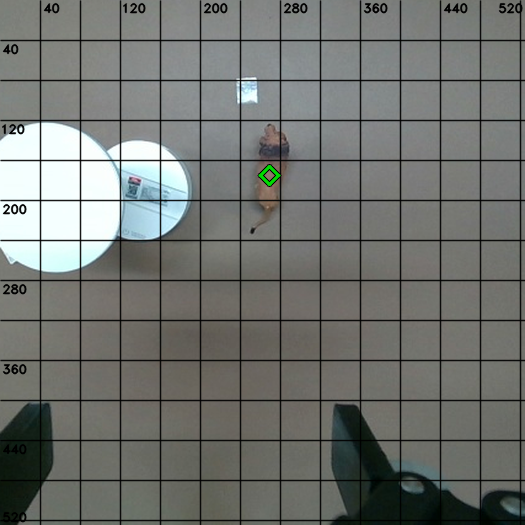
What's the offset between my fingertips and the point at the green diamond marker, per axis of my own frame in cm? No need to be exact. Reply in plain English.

6 cm right, 10 cm up and 38 cm forward in the hand's frame.

